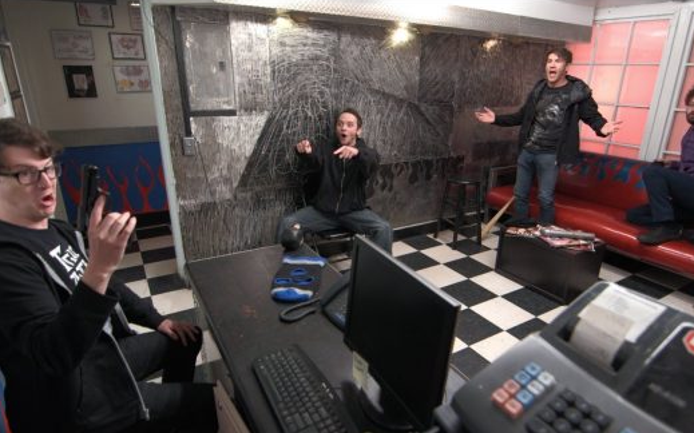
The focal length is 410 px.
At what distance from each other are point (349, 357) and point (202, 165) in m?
1.99

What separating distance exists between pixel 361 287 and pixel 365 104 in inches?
96.4

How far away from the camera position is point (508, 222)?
3.20 meters

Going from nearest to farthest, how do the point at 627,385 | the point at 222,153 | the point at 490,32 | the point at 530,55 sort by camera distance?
the point at 627,385, the point at 222,153, the point at 490,32, the point at 530,55

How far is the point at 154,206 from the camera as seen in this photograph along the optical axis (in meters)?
4.13

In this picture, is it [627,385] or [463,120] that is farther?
[463,120]

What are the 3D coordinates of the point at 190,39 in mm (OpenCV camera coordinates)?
(-940, -1065, 2522)

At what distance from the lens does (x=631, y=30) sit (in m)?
3.92

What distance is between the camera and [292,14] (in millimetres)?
2753

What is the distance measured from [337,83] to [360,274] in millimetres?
2316

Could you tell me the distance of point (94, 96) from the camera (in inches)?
155

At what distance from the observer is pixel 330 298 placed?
4.82ft

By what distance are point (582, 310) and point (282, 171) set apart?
100 inches

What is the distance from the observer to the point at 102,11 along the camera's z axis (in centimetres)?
377

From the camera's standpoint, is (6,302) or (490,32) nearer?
(6,302)

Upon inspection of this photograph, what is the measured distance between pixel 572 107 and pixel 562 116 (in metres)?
0.11

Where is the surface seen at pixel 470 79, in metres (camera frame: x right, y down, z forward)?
(1.13, -1.25, 3.77)

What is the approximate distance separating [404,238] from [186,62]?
2333mm

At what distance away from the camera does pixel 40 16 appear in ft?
11.8

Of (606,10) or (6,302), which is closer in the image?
(6,302)

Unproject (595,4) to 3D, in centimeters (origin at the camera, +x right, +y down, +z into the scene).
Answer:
(249, -212, 409)

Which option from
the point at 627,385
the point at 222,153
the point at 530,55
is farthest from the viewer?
the point at 530,55

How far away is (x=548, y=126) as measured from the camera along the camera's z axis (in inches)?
133
